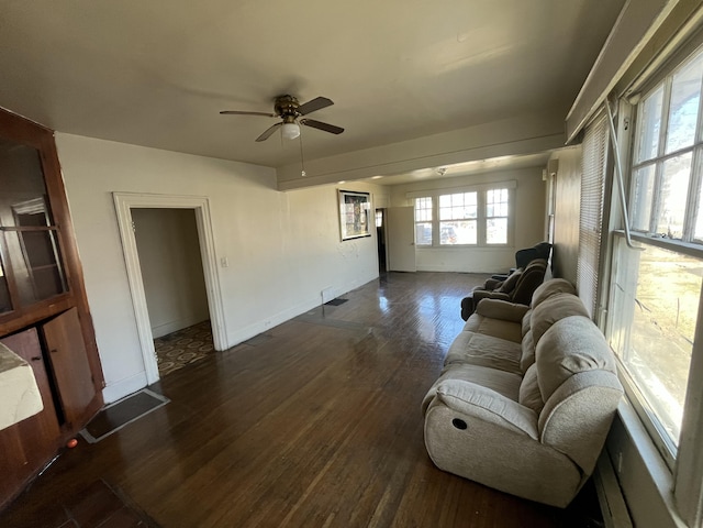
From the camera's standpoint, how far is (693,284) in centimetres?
101

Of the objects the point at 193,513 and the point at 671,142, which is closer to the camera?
the point at 671,142

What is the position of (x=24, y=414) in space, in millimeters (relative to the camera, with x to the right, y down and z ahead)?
(-846, 388, 756)

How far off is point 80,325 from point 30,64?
192 cm

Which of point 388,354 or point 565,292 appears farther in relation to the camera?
point 388,354

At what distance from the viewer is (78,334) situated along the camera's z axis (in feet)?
7.78

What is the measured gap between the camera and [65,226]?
2.36 meters

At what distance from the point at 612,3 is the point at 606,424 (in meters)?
1.79

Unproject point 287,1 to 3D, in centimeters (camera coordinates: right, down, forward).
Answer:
(-25, -103, 115)

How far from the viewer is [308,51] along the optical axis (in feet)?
4.85

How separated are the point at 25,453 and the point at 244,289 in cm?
235

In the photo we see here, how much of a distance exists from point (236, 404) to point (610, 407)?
2.56 meters

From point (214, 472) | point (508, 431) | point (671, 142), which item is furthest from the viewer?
point (214, 472)

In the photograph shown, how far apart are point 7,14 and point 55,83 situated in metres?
0.62

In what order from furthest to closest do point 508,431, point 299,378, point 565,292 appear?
point 299,378 > point 565,292 > point 508,431

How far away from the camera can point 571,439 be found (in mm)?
1331

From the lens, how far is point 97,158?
8.45 feet

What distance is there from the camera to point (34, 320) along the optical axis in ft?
6.65

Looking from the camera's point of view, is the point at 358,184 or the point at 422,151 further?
the point at 358,184

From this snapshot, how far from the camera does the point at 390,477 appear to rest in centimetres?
174

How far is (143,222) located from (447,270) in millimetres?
6486

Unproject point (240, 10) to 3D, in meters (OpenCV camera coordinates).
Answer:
(-0.45, -1.02, 1.18)

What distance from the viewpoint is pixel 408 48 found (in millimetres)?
1510
